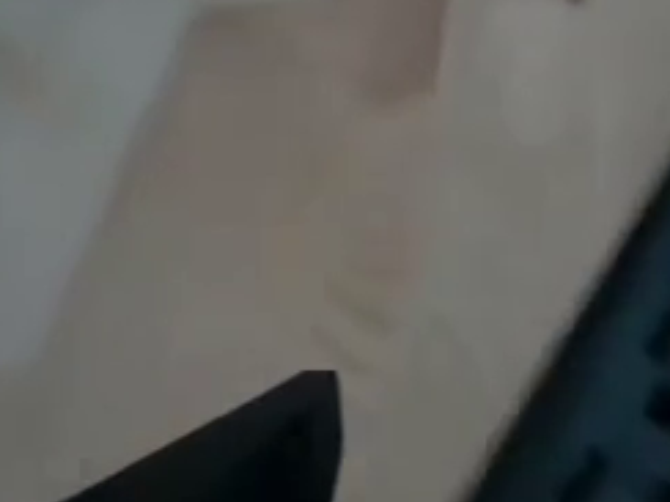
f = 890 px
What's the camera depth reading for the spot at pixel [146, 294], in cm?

About 22.8 centimeters

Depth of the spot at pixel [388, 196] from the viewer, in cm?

About 22.5 centimeters

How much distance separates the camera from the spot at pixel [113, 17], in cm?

About 31.8 centimeters

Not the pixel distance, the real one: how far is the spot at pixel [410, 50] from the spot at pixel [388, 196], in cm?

About 5.8 centimeters

